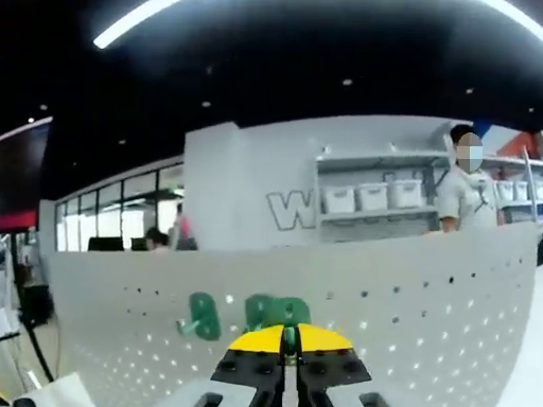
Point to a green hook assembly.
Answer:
(288,332)

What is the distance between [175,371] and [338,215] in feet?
6.486

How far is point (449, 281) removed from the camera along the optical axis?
130 mm

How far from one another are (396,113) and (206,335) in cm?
331.5

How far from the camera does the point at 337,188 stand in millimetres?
2001

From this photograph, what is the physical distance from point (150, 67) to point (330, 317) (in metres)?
2.556

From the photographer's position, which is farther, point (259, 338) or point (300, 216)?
point (300, 216)

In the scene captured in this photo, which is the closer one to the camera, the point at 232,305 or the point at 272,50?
the point at 232,305

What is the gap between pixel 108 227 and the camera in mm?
3823

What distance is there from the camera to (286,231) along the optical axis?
2.644 meters

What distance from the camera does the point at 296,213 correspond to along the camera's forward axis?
265.2 cm

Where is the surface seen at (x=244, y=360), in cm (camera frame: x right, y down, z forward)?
(-1.1, 5.7, 6.7)

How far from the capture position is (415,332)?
0.429 feet

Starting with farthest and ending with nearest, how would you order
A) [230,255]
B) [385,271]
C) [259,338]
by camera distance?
[230,255] > [385,271] > [259,338]

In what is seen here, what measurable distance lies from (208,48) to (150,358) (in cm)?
229.8

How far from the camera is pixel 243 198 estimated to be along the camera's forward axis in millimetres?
2814

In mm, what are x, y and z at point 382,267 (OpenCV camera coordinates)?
(80, 46, 144)

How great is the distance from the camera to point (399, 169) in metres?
2.387
